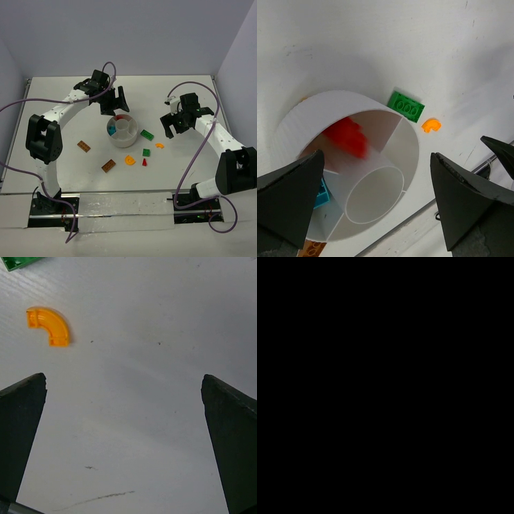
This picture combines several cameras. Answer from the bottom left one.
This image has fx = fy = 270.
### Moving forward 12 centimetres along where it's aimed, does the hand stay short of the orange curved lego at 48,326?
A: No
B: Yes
A

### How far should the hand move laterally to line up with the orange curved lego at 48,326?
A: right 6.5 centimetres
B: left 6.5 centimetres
B

